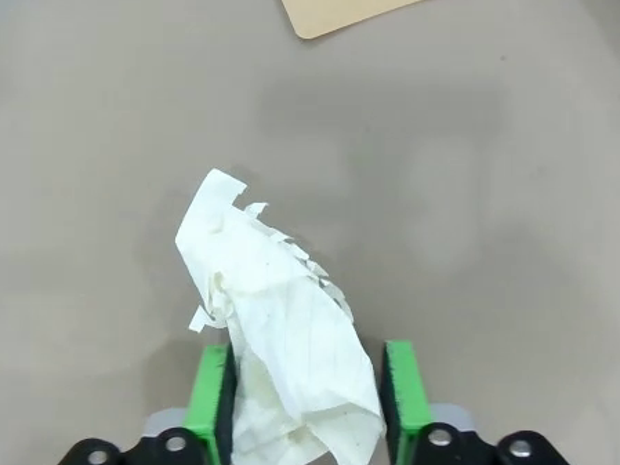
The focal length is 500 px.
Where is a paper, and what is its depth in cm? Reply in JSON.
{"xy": [307, 403], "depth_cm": 11.9}
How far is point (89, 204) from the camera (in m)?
0.167
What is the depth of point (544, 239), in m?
0.154
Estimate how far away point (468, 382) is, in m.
0.157
